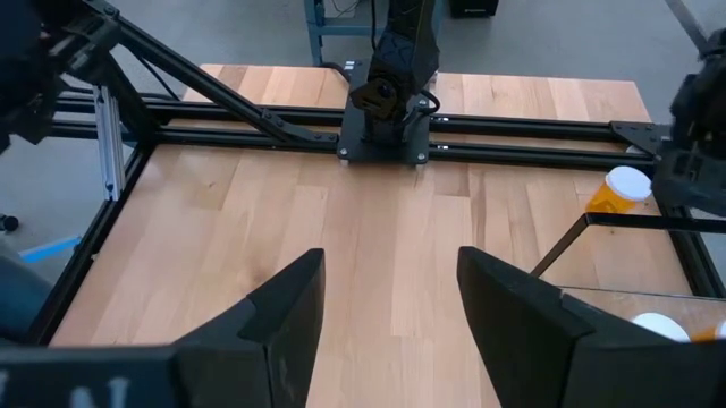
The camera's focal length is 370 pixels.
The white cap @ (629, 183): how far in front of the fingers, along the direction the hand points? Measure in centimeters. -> That'd be 30 centimetres.
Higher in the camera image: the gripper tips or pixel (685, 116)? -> Pixel (685, 116) is higher in the camera image.
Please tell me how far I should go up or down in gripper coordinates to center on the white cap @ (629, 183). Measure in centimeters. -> Move 7 centimetres down.
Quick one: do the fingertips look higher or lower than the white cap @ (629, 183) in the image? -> The fingertips are lower in the image.
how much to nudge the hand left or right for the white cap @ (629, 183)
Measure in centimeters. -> Around 29 centimetres to the right.
